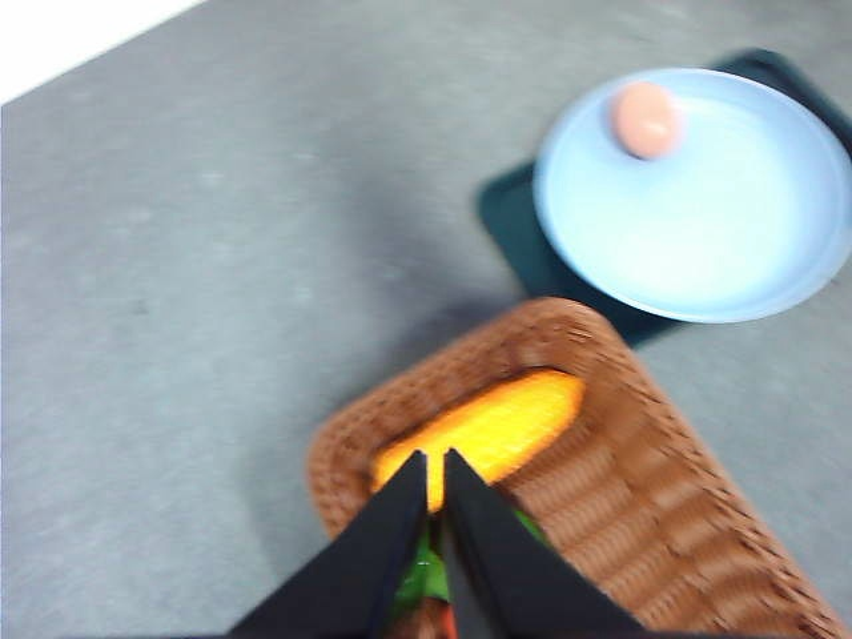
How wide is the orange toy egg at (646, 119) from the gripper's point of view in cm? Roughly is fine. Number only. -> 5
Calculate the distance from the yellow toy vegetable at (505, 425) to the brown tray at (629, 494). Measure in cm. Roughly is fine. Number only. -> 9
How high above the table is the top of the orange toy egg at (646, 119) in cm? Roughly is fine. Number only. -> 4
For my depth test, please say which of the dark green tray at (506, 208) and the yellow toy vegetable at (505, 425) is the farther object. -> dark green tray
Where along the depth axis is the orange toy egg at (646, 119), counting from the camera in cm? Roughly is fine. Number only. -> 44
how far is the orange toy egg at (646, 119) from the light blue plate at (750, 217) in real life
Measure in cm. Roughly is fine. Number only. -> 10
